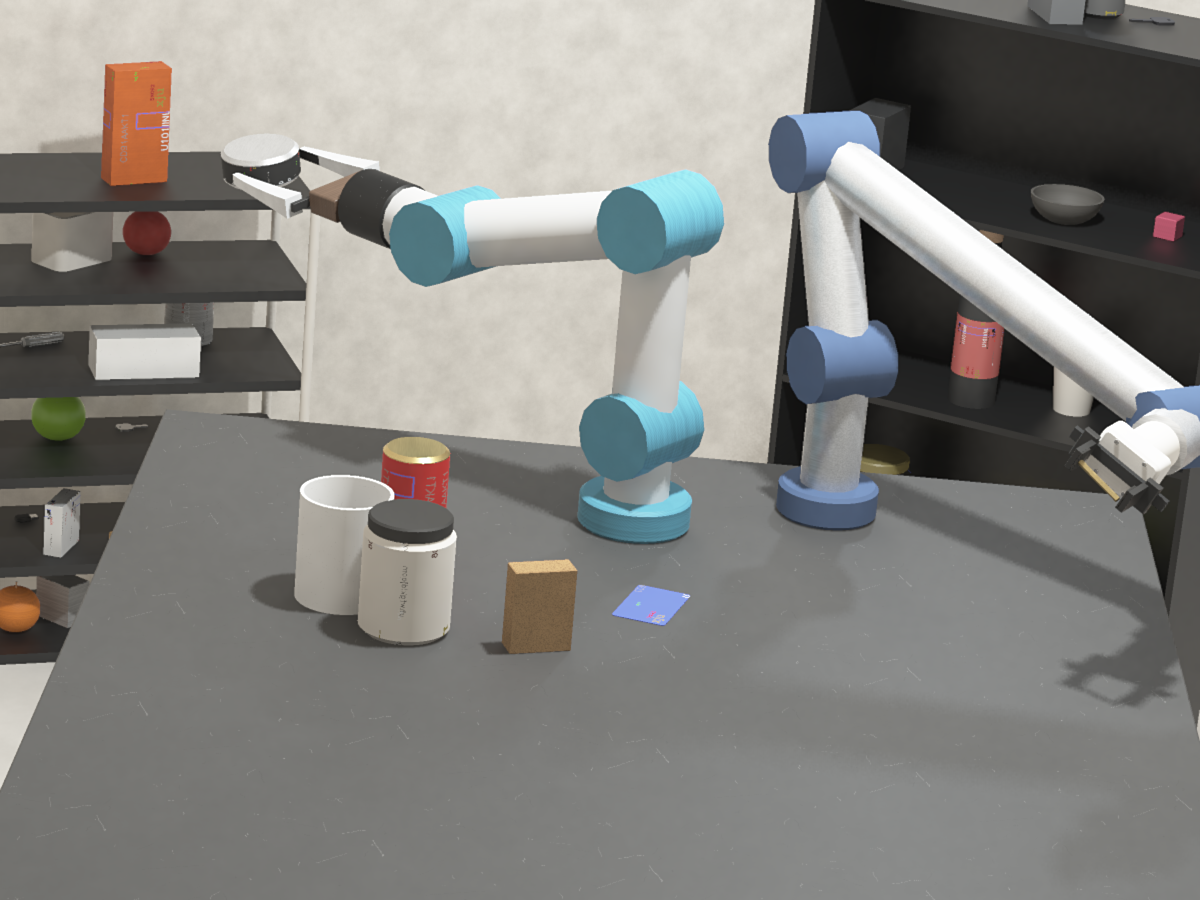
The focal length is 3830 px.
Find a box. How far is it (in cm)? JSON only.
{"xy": [539, 606], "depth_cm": 360.0}
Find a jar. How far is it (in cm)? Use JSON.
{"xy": [407, 572], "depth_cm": 357.7}
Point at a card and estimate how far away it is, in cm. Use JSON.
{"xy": [651, 605], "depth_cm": 374.6}
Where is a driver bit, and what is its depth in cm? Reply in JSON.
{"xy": [1098, 480], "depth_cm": 356.1}
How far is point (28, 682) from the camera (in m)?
5.655
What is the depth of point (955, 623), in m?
3.768
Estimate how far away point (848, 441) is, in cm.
396.4
